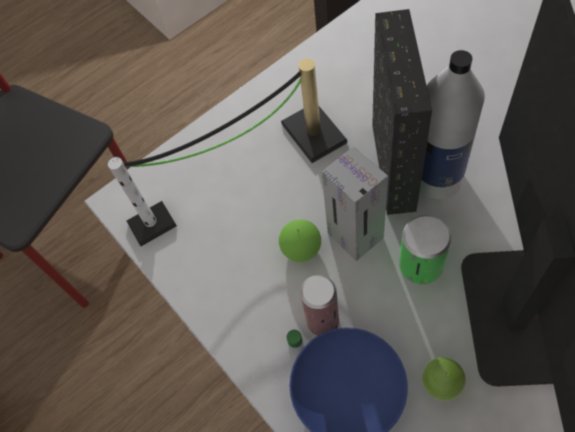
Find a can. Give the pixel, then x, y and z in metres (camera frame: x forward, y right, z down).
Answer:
(424, 249), at (0.972, 0.207, 0.051)

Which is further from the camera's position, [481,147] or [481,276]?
[481,147]

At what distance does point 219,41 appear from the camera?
2.569 m

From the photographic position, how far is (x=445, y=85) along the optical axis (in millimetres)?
913

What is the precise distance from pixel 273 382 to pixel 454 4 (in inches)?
34.22

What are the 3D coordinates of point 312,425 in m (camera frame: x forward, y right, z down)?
(0.944, 0.036, 0.308)

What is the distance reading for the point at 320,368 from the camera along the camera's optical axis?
39.53 inches

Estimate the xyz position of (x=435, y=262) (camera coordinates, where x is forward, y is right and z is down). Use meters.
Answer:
(0.985, 0.228, 0.071)

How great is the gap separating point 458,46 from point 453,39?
0.020 metres

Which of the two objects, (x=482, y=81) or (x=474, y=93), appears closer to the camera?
(x=474, y=93)

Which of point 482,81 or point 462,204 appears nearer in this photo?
point 462,204

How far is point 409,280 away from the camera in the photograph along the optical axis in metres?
1.063

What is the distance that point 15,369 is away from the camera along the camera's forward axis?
199.4 cm

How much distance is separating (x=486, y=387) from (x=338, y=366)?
224 millimetres

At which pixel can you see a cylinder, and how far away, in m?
(294, 338), 1.018 m

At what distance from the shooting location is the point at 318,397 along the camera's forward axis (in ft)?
3.236

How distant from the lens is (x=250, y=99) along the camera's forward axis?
4.215 ft

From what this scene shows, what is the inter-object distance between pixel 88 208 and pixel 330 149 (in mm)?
1318

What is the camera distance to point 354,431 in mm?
949
